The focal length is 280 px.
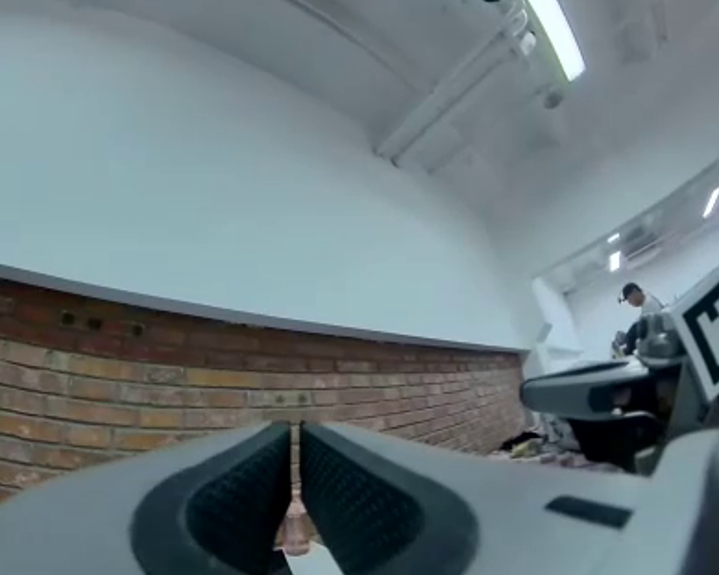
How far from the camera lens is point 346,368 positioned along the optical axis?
107.7 cm

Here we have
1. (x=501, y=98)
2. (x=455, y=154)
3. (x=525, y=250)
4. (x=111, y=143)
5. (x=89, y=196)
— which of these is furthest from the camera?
(x=525, y=250)

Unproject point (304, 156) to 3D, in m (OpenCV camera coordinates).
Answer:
(-0.253, -0.653, 1.273)

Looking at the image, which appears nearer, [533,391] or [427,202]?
[533,391]

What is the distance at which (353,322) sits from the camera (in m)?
1.008

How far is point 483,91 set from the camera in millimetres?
1615

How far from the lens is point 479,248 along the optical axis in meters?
2.534

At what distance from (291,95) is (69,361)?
1801mm

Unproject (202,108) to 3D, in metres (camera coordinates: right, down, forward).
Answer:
(-0.641, -0.792, 0.939)

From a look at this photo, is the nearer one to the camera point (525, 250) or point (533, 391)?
point (533, 391)

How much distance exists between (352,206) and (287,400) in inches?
37.19

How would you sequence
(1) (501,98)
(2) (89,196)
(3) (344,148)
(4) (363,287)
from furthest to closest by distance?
(1) (501,98), (3) (344,148), (4) (363,287), (2) (89,196)

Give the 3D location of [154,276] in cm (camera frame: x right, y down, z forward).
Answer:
(-51.0, -2.7, 57.2)

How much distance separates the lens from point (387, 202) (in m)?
1.639

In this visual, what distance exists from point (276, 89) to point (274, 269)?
1301 mm

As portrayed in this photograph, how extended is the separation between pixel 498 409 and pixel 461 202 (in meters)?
1.946

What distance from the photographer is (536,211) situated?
2744mm

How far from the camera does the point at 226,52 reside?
128.1 cm

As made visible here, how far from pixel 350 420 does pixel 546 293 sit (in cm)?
280.4

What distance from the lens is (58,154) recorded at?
0.454 meters

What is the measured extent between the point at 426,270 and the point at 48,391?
1.663 m

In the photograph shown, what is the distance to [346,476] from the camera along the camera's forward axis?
0.080 metres

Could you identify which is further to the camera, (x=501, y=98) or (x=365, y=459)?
(x=501, y=98)
